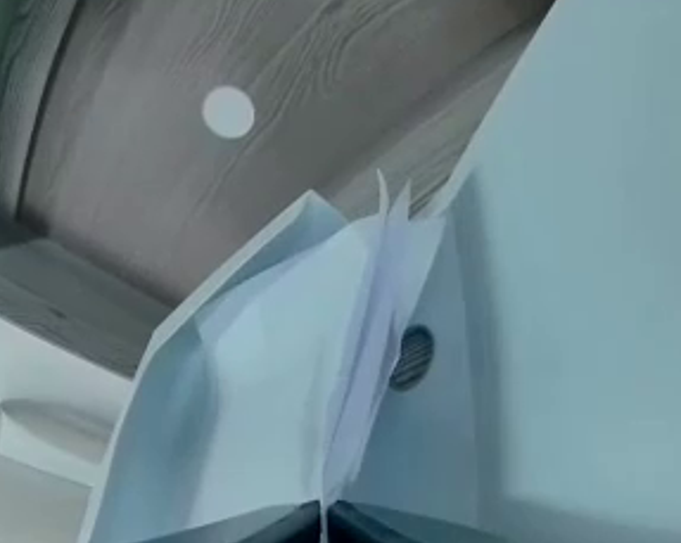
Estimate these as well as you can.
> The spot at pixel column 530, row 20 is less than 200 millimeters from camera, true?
no
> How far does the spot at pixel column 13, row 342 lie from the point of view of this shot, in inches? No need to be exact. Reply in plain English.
The spot at pixel column 13, row 342 is at a depth of 25 inches.
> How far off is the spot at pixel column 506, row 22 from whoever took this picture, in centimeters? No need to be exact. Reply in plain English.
The camera sees the spot at pixel column 506, row 22 at a depth of 25 centimeters.
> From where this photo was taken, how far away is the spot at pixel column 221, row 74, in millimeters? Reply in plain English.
Measured from the camera, the spot at pixel column 221, row 74 is 292 millimeters away.
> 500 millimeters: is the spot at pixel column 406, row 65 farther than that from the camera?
no
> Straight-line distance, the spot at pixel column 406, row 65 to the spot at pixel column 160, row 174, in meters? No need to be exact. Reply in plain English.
The vector from the spot at pixel column 406, row 65 to the spot at pixel column 160, row 174 has a length of 0.26 meters.
